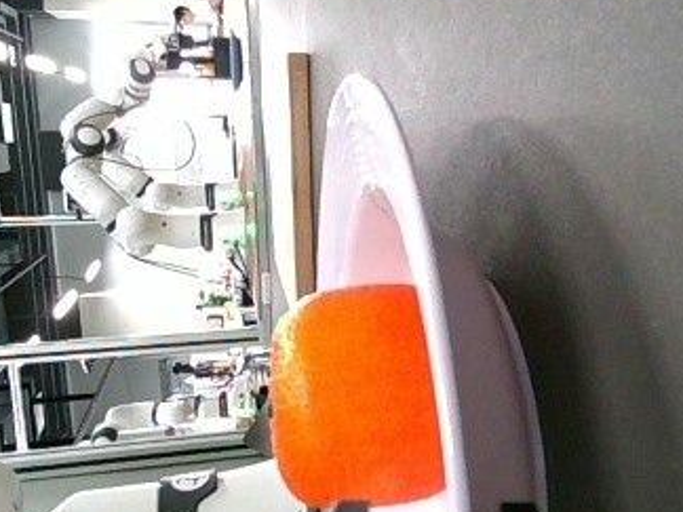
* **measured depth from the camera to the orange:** 21.5 cm.
